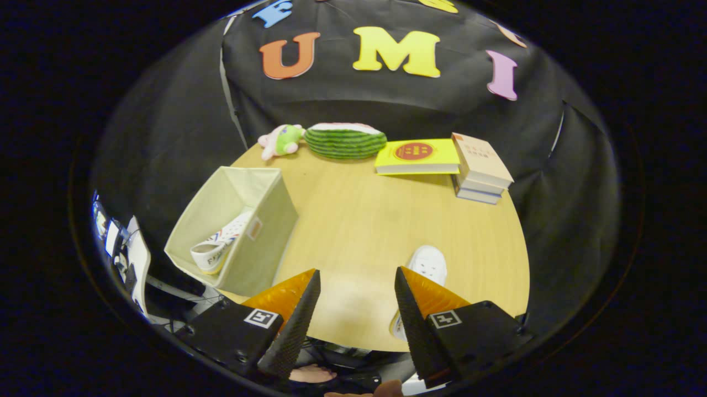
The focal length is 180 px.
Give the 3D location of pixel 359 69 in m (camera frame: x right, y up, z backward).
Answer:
(0.006, 0.623, -0.533)

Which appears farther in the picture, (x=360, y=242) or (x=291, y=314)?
(x=360, y=242)

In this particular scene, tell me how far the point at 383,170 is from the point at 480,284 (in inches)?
18.85

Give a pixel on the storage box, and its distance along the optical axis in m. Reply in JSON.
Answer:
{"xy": [265, 242], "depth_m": 0.310}

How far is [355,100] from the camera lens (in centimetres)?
65.2

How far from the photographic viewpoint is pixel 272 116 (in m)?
0.76

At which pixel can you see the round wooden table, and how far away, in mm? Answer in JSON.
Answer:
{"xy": [359, 220], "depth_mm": 441}

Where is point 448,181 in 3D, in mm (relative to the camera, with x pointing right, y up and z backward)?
(318, 78, -566)

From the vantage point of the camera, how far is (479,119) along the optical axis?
22.66 inches

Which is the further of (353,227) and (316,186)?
(316,186)

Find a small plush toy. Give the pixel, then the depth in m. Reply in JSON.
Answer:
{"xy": [281, 140], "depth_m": 0.605}

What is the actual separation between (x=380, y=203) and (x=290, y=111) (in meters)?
0.70

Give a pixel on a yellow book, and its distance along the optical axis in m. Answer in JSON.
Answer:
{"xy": [417, 157], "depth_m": 0.519}

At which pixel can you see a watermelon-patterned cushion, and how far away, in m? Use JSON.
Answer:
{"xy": [345, 140], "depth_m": 0.552}

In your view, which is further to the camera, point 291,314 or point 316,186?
point 316,186

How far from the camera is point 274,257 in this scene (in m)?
0.34

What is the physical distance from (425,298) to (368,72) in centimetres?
81.4

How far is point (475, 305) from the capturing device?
64 mm

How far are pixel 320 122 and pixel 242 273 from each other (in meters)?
0.79

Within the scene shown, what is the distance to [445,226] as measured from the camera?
0.42 m

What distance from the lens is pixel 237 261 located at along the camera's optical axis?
219 mm

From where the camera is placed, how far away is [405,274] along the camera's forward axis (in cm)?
13.1
